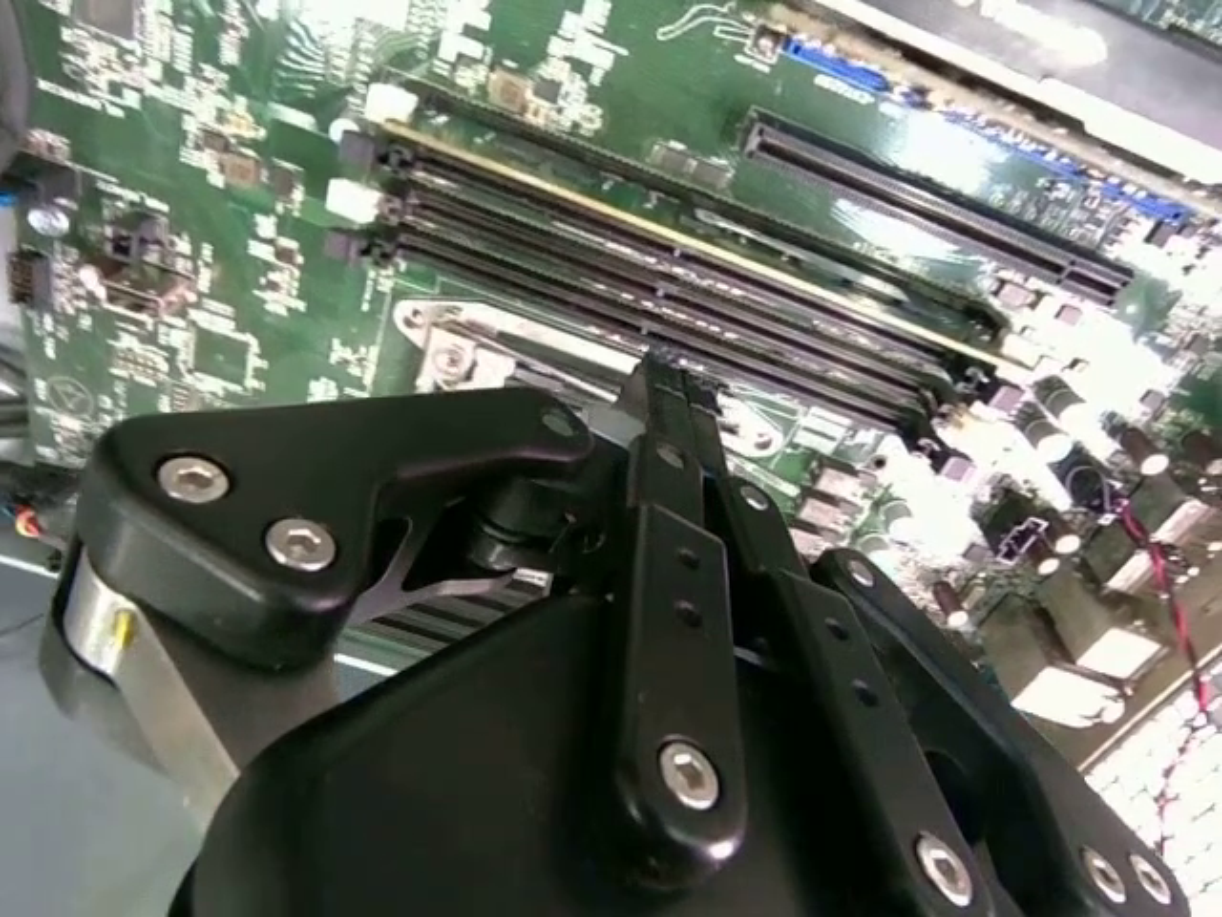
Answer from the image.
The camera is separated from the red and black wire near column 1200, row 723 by 18.1 cm.
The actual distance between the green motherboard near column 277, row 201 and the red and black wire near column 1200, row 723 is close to 25.1 cm.
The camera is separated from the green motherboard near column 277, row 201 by 17.3 cm.
